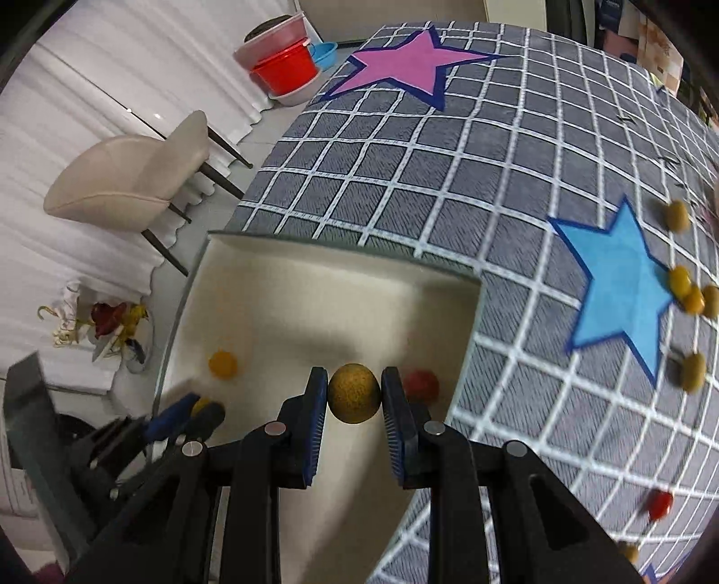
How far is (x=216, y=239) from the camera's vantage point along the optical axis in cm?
21.0

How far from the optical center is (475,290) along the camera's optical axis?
128mm

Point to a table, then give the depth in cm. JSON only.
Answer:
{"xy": [517, 189], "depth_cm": 15.5}

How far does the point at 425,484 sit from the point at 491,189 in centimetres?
18.0

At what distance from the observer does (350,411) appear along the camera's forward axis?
0.111 m

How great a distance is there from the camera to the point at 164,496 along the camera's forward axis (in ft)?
0.151

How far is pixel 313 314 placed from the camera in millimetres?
185

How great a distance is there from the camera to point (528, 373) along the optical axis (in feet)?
0.423

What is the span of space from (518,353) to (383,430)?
0.293ft

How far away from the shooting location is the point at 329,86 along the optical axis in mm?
263

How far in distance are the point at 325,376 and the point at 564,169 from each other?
21.8cm

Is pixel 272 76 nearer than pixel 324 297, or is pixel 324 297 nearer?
pixel 324 297

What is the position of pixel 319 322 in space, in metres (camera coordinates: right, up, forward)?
(-0.022, -0.011, 0.181)

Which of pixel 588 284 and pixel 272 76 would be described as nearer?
pixel 588 284

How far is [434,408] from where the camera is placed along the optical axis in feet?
0.466

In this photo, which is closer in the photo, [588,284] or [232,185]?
[588,284]

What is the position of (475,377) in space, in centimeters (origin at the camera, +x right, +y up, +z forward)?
(6.9, -3.9, 14.1)

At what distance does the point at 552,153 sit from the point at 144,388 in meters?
1.678
